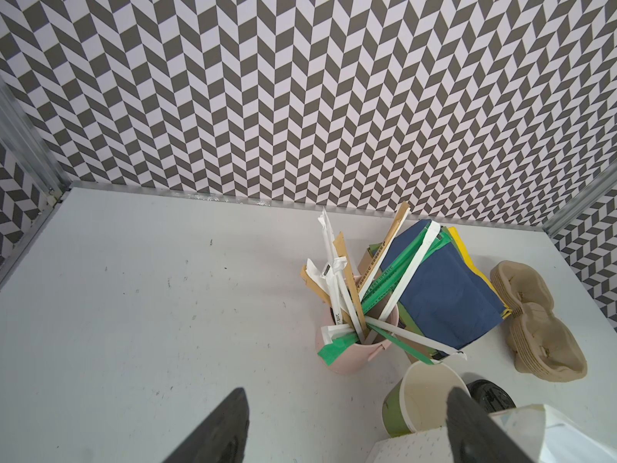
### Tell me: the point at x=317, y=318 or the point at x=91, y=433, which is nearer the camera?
The point at x=91, y=433.

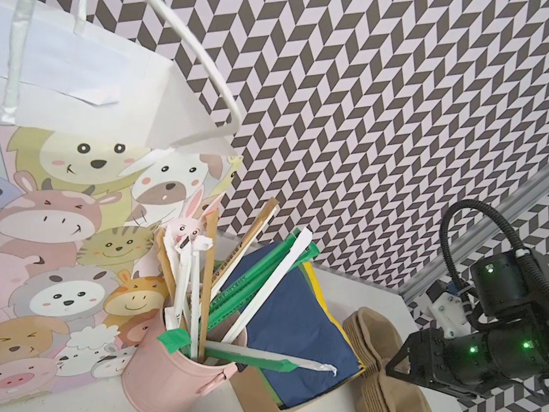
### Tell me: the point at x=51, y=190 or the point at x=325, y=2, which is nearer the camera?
The point at x=51, y=190.

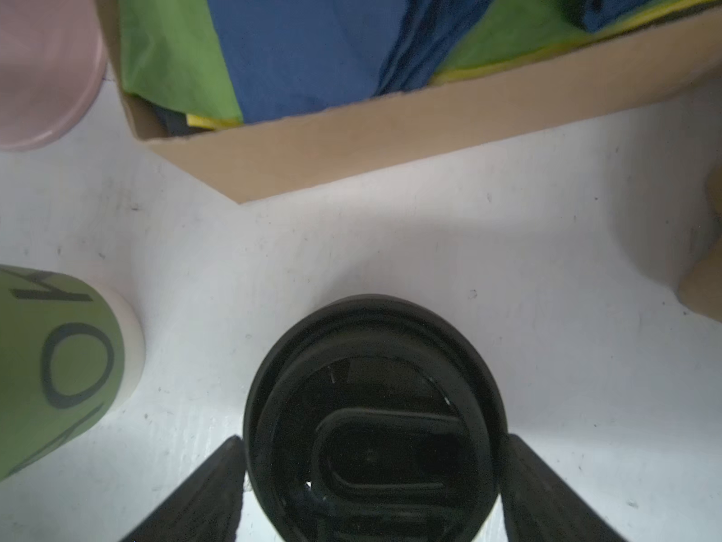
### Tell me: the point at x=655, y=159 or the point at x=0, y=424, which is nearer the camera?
The point at x=0, y=424.

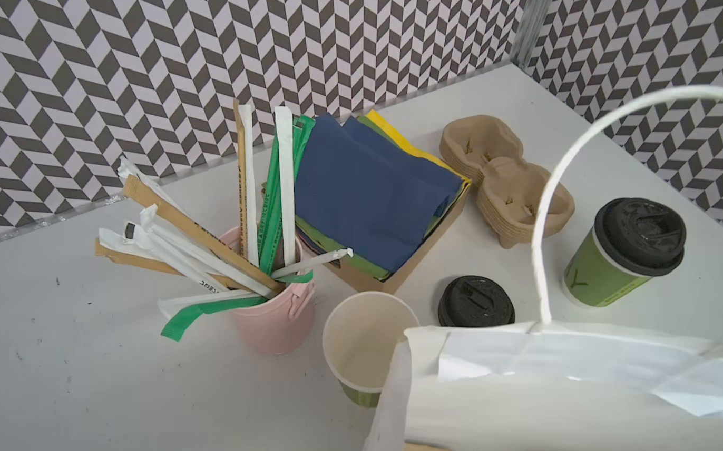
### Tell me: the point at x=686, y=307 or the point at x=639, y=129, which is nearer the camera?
The point at x=686, y=307.

